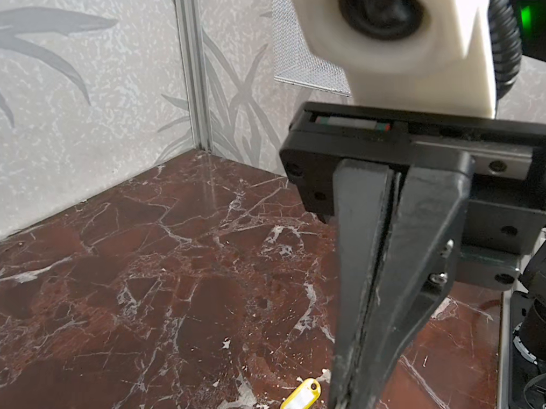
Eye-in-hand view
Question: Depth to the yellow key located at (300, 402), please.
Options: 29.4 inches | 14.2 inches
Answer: 14.2 inches

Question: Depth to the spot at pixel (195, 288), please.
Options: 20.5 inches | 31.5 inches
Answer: 20.5 inches

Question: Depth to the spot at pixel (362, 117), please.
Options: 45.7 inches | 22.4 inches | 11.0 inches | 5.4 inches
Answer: 5.4 inches

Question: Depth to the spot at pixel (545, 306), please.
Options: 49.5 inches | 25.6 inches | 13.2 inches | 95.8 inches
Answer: 13.2 inches

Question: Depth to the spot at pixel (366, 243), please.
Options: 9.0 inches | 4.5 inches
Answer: 4.5 inches

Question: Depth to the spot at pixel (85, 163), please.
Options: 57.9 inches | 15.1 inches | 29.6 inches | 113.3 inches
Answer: 29.6 inches

